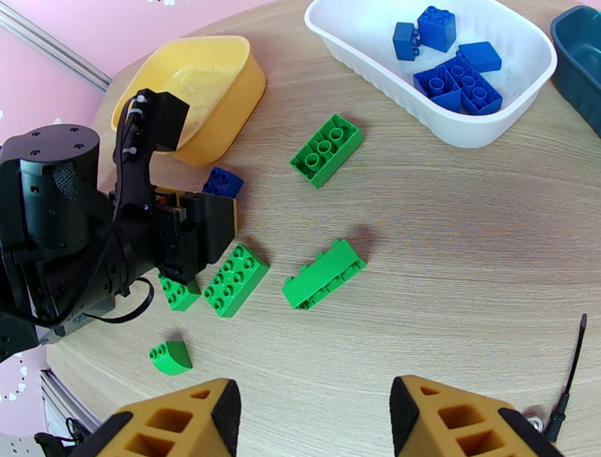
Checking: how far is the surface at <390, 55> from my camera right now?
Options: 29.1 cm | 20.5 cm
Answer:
29.1 cm
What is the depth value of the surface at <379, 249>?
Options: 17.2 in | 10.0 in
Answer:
10.0 in
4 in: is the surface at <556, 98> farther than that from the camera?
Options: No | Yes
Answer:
Yes
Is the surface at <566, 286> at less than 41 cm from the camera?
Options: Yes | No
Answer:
Yes
